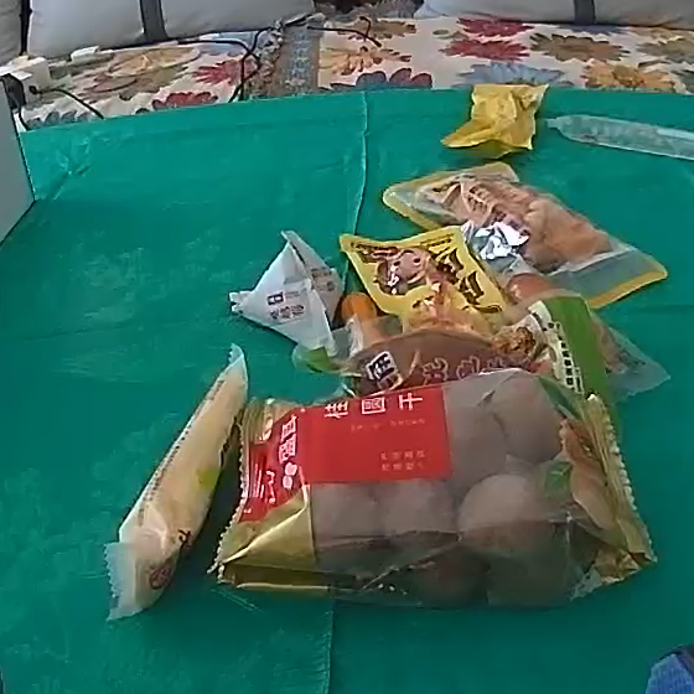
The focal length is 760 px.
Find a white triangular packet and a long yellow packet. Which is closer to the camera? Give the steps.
White triangular packet: at (293, 298), depth ≈ 33.6 cm
Long yellow packet: at (181, 496), depth ≈ 23.6 cm
Depths: 23.6 < 33.6
Answer: long yellow packet
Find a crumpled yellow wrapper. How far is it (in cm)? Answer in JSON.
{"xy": [497, 118], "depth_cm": 51.5}
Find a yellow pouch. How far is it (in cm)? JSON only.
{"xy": [429, 279], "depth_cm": 35.4}
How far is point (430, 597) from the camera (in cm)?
22.4
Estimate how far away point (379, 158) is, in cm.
51.2
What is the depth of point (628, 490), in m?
0.234
